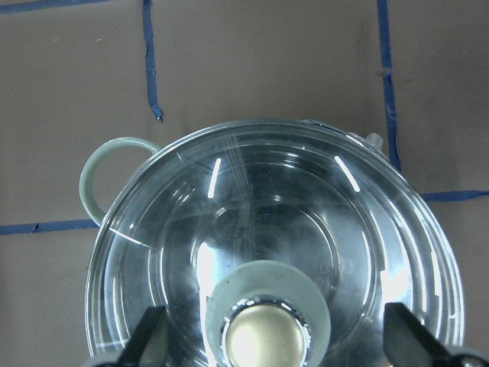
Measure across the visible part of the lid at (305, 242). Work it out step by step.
Real size ≈ 22.5 cm
Opposite edges: (96, 242), (447, 242)
Apparent size = 447 - 96 = 351 px
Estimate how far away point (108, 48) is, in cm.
37.2
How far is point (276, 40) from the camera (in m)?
0.362
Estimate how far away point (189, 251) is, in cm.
31.3
